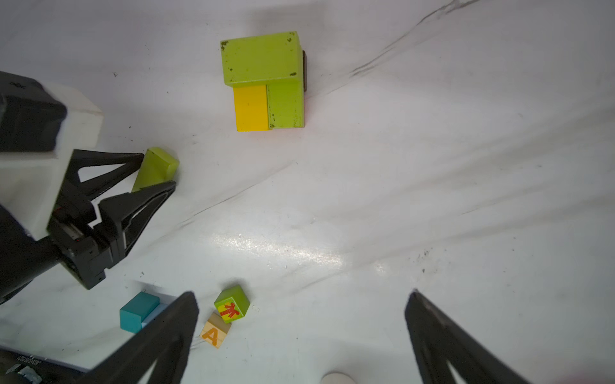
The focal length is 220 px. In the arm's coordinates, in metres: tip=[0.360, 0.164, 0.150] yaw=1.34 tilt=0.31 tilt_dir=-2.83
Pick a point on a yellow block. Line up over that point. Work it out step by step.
Yellow block: at (250, 108)
Going straight down, the gripper lands at: (319, 204)
Offset right in the picture ≈ -0.058 m
Offset up in the picture ≈ 0.090 m
Picture right, in the arm's axes = (cos(yaw), sin(yaw)) = (cos(1.34), sin(1.34)) = (0.229, 0.973)
Picture up, in the arm's axes = (-sin(yaw), cos(yaw)) = (-0.973, 0.229)
Move = offset right · picture right + offset up · picture up = -0.058 · (0.229, 0.973) + 0.090 · (-0.973, 0.229) = (-0.101, -0.036) m
Goal = tip + move = (0.360, 0.164) + (-0.101, -0.036) = (0.259, 0.128) m
Distance to move = √((-0.101)² + (-0.036)²) = 0.107 m
Lined up before the move (within 0.02 m)? 0.107 ≥ 0.02, so no
